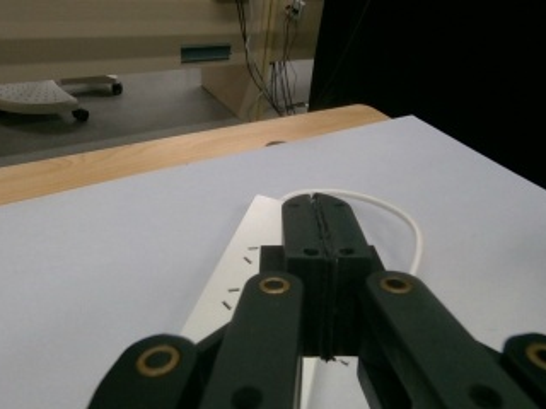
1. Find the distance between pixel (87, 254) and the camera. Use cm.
Roughly 29.6 cm.
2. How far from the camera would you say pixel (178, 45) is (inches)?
It's about 52.7 in away.
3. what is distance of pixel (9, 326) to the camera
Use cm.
The depth is 24.1 cm.
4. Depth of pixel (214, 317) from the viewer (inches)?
9.4 in.
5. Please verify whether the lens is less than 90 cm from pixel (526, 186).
yes
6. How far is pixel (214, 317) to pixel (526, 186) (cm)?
Best guess: 44.4 cm.
